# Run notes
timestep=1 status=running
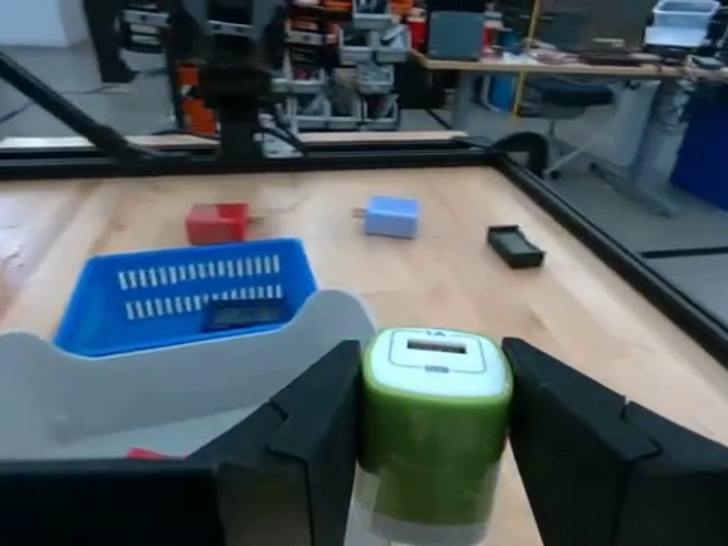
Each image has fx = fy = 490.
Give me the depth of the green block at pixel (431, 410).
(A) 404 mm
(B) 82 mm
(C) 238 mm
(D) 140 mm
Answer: (B)
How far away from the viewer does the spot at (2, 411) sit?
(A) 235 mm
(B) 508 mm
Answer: (A)
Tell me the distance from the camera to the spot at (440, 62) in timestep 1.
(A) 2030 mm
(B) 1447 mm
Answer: (A)
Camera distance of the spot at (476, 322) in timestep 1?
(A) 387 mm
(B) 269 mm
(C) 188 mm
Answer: (A)
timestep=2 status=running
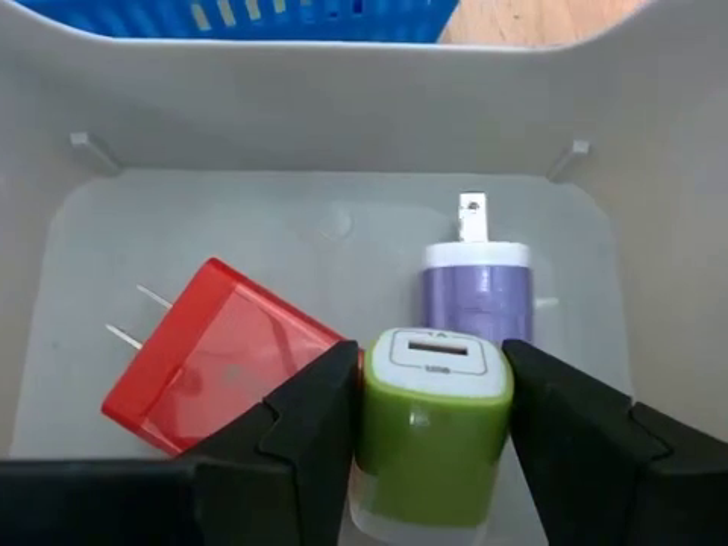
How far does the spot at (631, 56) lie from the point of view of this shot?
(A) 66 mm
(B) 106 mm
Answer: (B)
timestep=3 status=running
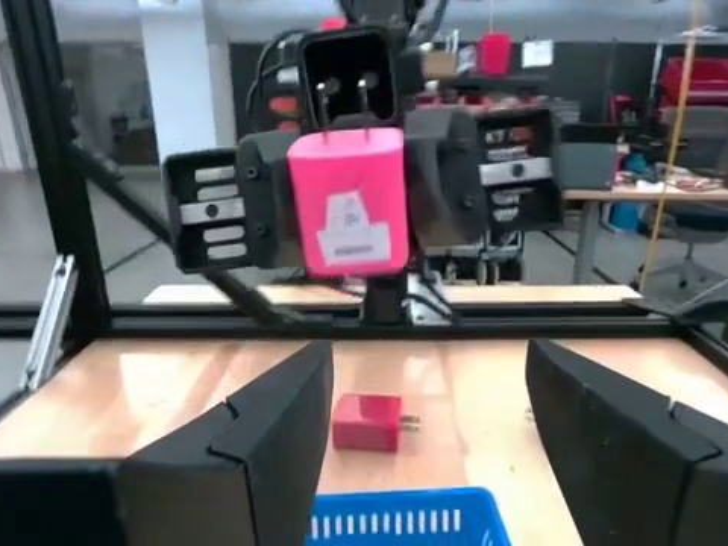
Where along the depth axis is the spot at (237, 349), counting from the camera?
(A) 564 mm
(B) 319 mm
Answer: (A)
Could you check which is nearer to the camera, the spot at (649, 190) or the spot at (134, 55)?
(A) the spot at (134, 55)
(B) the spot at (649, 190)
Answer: (B)
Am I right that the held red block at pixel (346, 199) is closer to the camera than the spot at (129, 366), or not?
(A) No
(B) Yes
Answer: (B)
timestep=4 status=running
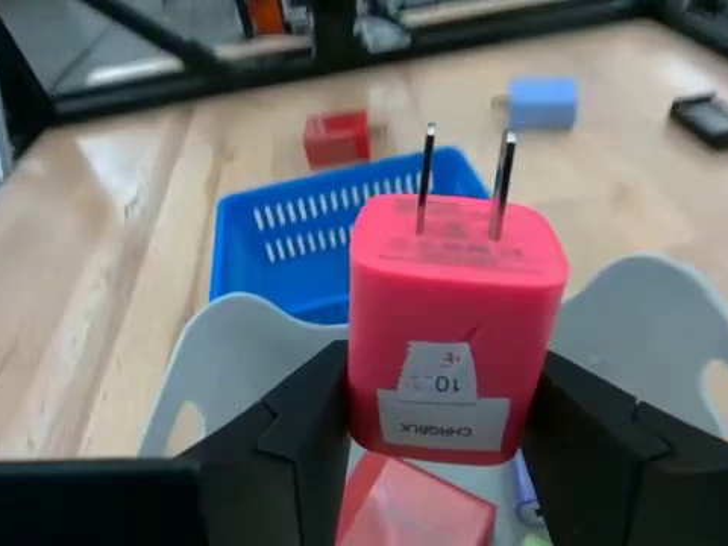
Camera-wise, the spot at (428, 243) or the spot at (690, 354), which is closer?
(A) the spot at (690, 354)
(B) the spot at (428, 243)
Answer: (B)
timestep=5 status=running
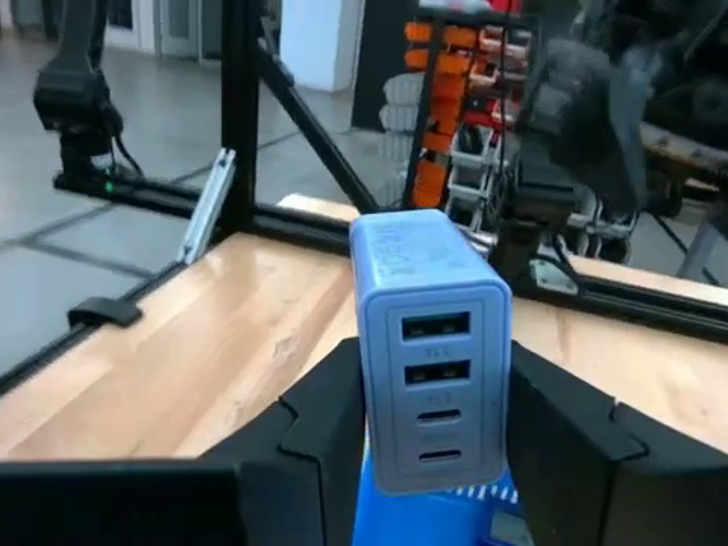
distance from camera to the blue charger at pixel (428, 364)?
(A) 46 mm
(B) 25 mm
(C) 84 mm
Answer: (C)
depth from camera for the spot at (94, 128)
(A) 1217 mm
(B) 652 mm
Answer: (B)
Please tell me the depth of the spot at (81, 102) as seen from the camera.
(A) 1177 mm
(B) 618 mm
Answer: (B)
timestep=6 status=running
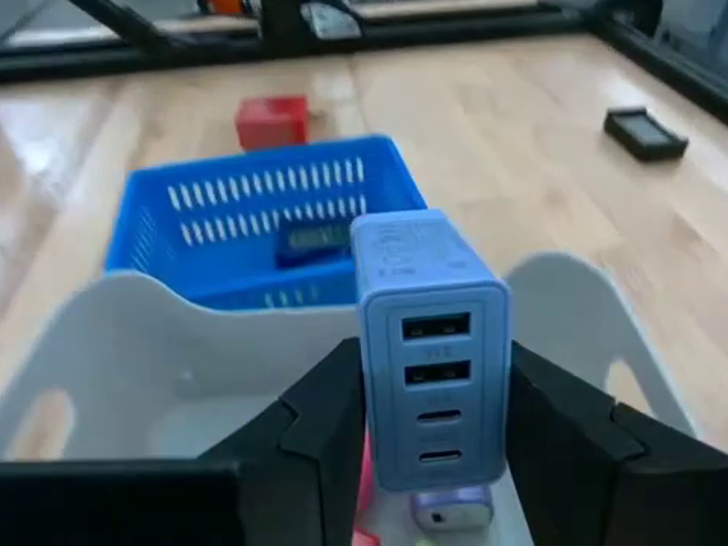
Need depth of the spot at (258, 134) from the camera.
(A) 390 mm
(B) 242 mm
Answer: (A)
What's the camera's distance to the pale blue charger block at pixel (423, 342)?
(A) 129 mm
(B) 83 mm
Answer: (B)
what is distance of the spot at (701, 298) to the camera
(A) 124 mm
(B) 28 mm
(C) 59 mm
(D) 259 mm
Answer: (D)
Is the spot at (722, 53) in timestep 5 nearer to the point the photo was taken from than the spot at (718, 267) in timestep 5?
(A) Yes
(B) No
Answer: (A)
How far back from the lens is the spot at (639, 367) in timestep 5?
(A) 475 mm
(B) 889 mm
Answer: (A)
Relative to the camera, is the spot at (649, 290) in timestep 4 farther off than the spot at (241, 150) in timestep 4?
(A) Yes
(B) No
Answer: (B)
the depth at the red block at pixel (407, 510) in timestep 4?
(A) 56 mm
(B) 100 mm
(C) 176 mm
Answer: (C)
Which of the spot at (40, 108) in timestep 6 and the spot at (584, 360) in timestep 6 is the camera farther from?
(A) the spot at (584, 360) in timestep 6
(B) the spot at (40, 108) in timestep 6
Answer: (B)
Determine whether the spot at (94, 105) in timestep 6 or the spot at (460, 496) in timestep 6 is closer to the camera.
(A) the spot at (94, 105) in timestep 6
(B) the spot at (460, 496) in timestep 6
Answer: (B)
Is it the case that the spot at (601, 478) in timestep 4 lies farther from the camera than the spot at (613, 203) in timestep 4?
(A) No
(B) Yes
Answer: (A)
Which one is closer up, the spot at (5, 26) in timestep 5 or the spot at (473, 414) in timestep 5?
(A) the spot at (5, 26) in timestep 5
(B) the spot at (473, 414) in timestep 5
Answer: (B)
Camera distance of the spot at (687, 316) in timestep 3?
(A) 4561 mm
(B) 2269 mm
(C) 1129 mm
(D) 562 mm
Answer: (D)
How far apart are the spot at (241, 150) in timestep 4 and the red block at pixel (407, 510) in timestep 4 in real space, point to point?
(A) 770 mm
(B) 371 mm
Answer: (B)
